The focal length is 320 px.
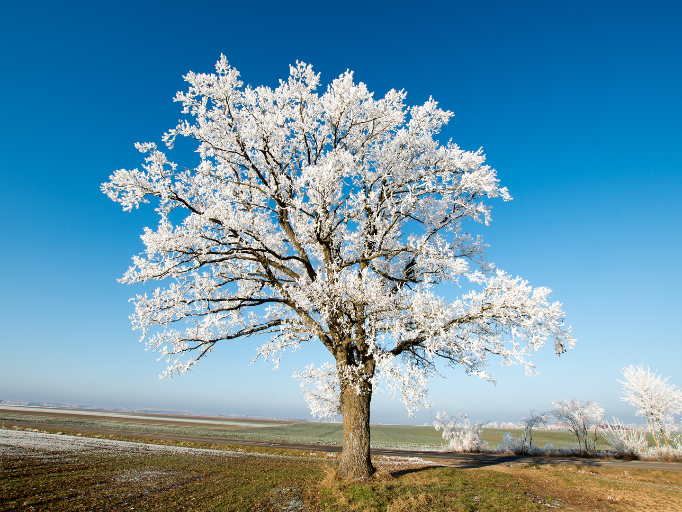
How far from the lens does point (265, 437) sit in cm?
4634

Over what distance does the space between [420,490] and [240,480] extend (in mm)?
5376

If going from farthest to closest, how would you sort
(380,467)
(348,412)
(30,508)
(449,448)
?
(449,448), (380,467), (348,412), (30,508)

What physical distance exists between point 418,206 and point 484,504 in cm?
798

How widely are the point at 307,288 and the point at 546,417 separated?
110 ft

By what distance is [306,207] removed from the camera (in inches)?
361

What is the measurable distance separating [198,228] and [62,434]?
92.4 ft

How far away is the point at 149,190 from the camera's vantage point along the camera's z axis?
9.00 meters

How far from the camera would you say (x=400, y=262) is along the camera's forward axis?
10958mm

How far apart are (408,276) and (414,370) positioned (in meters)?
4.23

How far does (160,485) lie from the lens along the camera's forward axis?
28.3 ft

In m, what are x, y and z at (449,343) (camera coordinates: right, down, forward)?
(2.79, 2.24, 8.22)

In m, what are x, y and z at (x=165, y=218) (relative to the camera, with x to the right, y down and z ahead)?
(-4.99, -1.07, 9.21)

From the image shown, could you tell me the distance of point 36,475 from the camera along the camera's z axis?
350 inches

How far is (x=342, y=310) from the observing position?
9.27m

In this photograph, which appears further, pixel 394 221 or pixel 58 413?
pixel 58 413

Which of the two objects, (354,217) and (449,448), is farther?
(449,448)

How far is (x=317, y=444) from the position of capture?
36.2 m

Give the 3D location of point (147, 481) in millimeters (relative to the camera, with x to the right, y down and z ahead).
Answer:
(-5380, 6267, 9027)

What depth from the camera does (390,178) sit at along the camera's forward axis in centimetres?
1070

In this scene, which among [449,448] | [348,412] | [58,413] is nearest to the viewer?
[348,412]

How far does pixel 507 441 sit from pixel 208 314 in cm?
3367

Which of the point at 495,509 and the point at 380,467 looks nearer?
the point at 495,509
